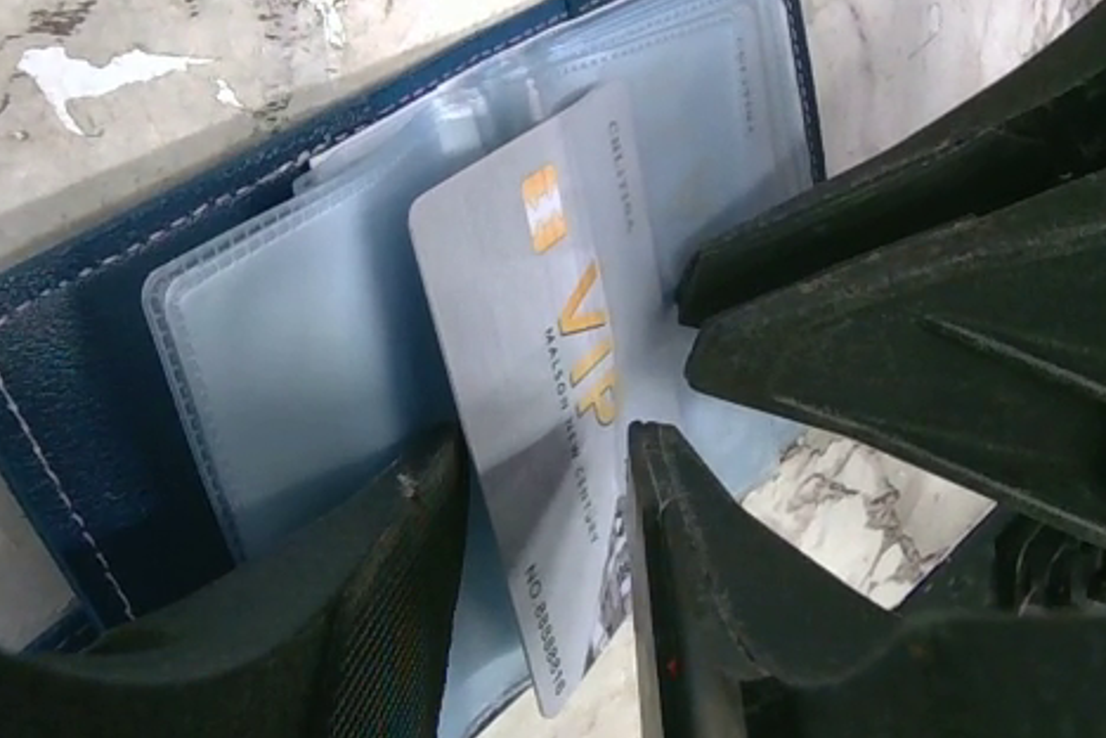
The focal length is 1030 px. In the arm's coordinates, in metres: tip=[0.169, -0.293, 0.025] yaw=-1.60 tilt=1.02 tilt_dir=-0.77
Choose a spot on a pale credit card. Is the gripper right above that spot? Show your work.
Pale credit card: at (532, 242)
Going straight down, the gripper lands at: (537, 440)
Offset right in the picture ≈ -0.001 m
Offset up in the picture ≈ 0.029 m
Picture right, in the arm's axes = (cos(yaw), sin(yaw)) = (cos(-1.60), sin(-1.60)) = (-0.029, -1.000)
Picture up, in the arm's axes = (-sin(yaw), cos(yaw)) = (1.000, -0.029)
Move = offset right × picture right + offset up × picture up = -0.001 × (-0.029, -1.000) + 0.029 × (1.000, -0.029) = (0.029, 0.000) m
Goal = tip + move = (0.169, -0.293) + (0.029, 0.000) = (0.198, -0.293) m
Length of the move = √(0.029² + 0.000²) = 0.029 m
Lined up (within 0.02 m)? 0.029 ≥ 0.02, so no
